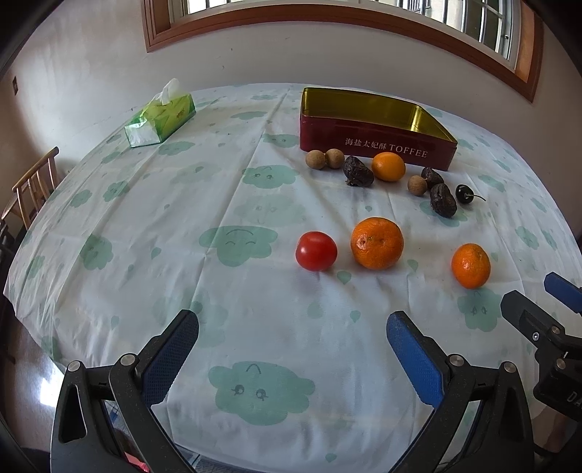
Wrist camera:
The depth of pixel x=132, y=245 is 19.1 centimetres.
Pixel x=376, y=408 has a depth from the camera of 11.1 centimetres.
Of the pair pixel x=376, y=417 and pixel x=202, y=69, the one farther out is pixel x=202, y=69.
Pixel x=414, y=320 appears at a camera distance of 14.7 centimetres.
Between pixel x=311, y=399 and pixel x=358, y=142, the lens is nearest to pixel x=311, y=399.
